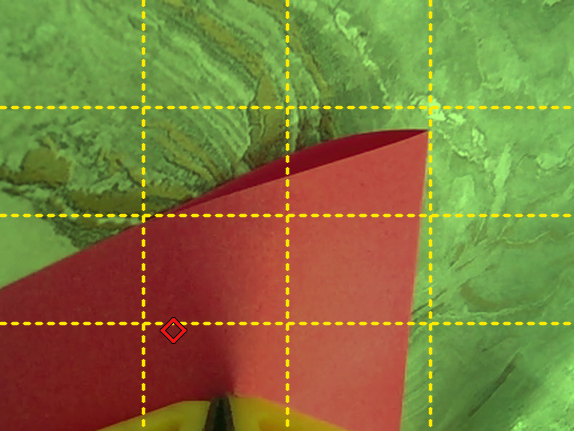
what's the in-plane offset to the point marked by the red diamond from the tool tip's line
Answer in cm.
Left: 0.6 centimetres, up: 2.3 centimetres
